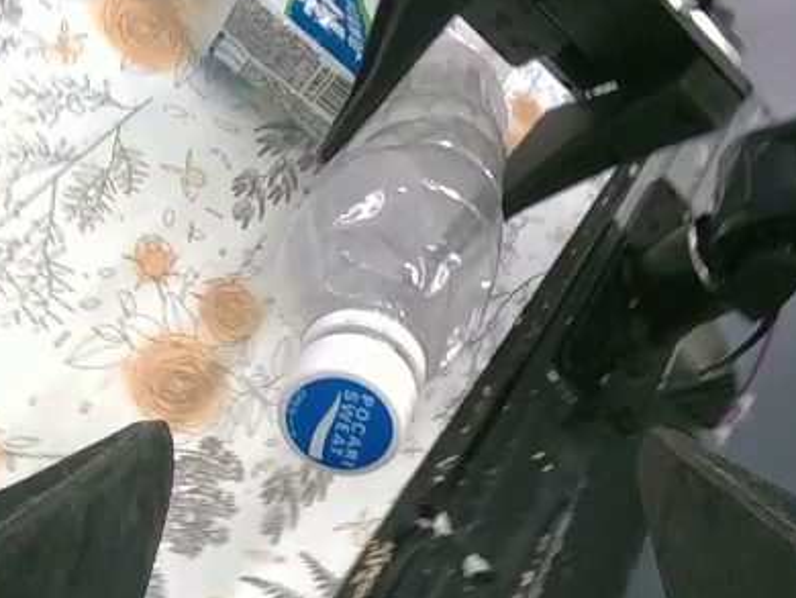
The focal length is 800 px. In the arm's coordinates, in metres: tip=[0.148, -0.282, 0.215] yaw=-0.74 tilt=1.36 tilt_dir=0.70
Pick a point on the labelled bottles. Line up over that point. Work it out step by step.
Labelled bottles: at (288, 25)
Going straight down, the gripper lands at: (129, 584)
Error right in the picture ≈ 0.014 m
Error up in the picture ≈ 0.228 m
Picture right, in the arm's axes = (cos(yaw), sin(yaw)) = (cos(-0.74), sin(-0.74)) = (0.738, -0.674)
Picture up, in the arm's axes = (-sin(yaw), cos(yaw)) = (0.674, 0.738)
Move = error right · picture right + error up · picture up = 0.014 · (0.738, -0.674) + 0.228 · (0.674, 0.738) = (0.164, 0.159) m
Target = tip + move = (0.148, -0.282) + (0.164, 0.159) = (0.312, -0.123) m
Distance to move = √(0.164² + 0.159²) = 0.228 m
Lined up already (within 0.02 m)? 0.228 ≥ 0.02, so no
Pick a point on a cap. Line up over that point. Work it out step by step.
Cap: at (350, 419)
Going straight down, the gripper lands at: (129, 584)
Error right in the picture ≈ 0.002 m
Error up in the picture ≈ 0.014 m
Picture right, in the arm's axes = (cos(yaw), sin(yaw)) = (cos(-0.74), sin(-0.74)) = (0.738, -0.674)
Picture up, in the arm's axes = (-sin(yaw), cos(yaw)) = (0.674, 0.738)
Move = error right · picture right + error up · picture up = 0.002 · (0.738, -0.674) + 0.014 · (0.674, 0.738) = (0.011, 0.009) m
Target = tip + move = (0.148, -0.282) + (0.011, 0.009) = (0.159, -0.273) m
Distance to move = √(0.011² + 0.009²) = 0.014 m
Lined up already (within 0.02 m)? 0.014 < 0.02, so yes
